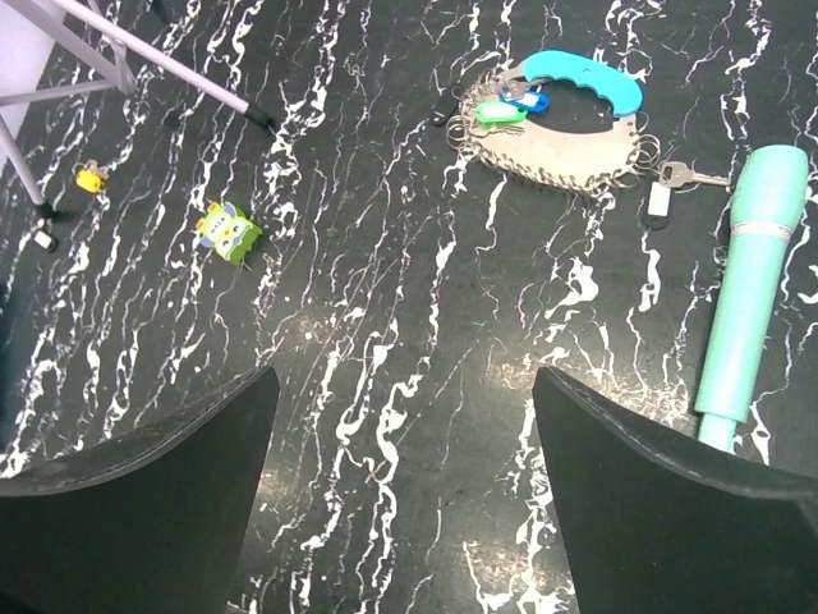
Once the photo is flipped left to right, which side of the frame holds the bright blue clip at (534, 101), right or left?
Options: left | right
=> left
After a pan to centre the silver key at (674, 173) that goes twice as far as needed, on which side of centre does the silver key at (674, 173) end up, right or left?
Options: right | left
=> left
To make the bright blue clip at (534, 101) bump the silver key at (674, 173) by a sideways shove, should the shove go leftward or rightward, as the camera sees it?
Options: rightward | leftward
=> rightward
